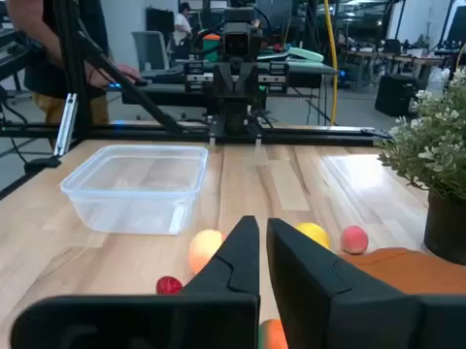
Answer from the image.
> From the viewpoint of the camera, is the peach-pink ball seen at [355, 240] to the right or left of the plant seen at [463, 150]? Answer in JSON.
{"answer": "left"}
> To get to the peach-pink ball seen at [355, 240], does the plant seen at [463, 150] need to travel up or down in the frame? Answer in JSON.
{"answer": "down"}
